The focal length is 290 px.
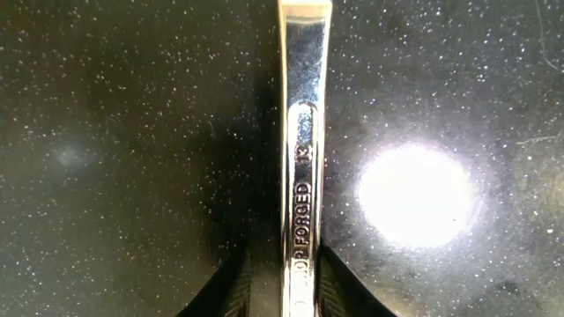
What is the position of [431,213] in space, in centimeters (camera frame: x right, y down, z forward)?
(5.1, 1.8, 9.4)

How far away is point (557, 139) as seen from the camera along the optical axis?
0.291 feet

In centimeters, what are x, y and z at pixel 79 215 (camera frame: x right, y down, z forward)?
(-6.6, 1.9, 9.5)

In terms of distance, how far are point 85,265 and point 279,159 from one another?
0.253 feet

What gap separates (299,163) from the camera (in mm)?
89

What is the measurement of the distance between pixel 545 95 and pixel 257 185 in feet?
0.303

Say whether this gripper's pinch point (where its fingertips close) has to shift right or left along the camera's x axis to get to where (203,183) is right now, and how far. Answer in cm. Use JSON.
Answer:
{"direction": "left", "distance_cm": 2.4}

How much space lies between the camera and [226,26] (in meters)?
0.083

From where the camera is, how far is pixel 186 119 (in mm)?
88

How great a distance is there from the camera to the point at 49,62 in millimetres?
86

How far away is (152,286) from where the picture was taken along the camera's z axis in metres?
0.100

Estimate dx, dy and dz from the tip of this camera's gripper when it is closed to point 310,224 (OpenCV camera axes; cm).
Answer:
(1.1, -1.5, -0.5)

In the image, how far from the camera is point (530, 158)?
0.090 meters

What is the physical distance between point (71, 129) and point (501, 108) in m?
0.134

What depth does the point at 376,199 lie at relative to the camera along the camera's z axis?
9.3 cm

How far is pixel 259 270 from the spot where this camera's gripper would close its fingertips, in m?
0.007

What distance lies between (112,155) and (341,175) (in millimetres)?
74

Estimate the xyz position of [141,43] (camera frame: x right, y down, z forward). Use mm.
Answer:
(-40, -34, 84)

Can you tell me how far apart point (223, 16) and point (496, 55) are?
8.2 cm

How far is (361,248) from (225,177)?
0.052 m

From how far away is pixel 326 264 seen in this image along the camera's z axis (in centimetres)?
7.9
